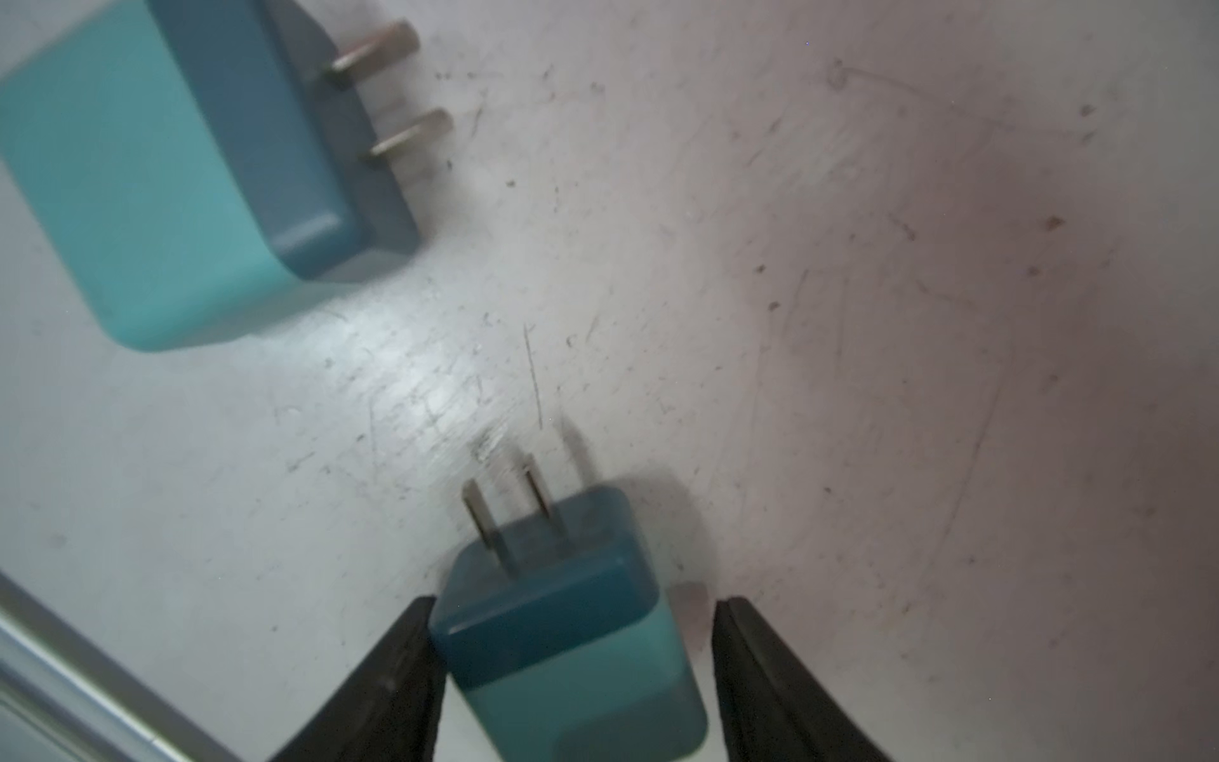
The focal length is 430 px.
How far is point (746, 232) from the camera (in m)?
0.088
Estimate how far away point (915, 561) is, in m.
0.102
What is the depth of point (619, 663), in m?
0.080
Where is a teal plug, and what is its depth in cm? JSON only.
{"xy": [556, 639], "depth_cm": 7.8}
